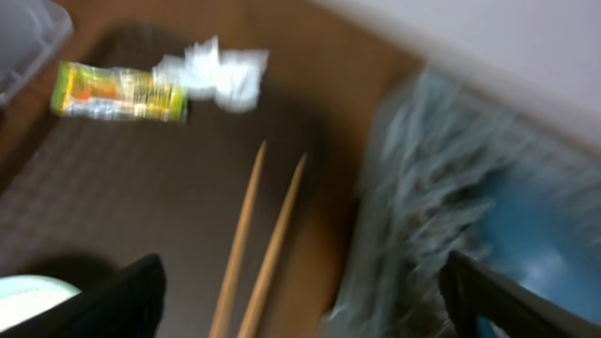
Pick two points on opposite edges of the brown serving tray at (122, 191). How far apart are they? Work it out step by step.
Physical size ≈ 26.8 cm
Opposite edges: (28, 137), (271, 231)
Size in the image = √((271 - 28)² + (231 - 137)²) = 261 px
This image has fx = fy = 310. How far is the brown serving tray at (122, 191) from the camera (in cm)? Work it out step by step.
Distance from the camera = focal length · physical size / size in the image = 310 · 26.8 / 261 = 31.8 cm
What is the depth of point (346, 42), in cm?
47.5
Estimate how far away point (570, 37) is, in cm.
45.0
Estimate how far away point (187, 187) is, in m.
0.338
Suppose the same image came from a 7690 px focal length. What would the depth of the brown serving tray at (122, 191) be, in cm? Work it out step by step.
Distance from the camera = focal length · physical size / size in the image = 7690 · 26.8 / 261 = 789.6 cm
